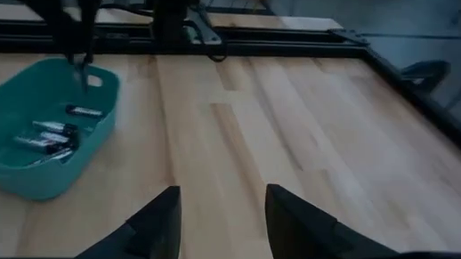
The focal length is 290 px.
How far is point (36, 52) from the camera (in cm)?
43.6
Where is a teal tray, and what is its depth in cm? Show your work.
Pixel: (32, 97)
Edges: (3, 84), (88, 162)
Size in the image = √((88 - 3)² + (162 - 84)²) = 115 px
Actual size ≈ 11.8 cm
Depth = focal length × actual size / size in the image = 290 × 11.8 / 115 = 29.8 cm
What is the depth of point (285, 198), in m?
0.091
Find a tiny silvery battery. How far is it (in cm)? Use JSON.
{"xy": [46, 146], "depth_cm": 29.5}
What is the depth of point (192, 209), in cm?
27.6
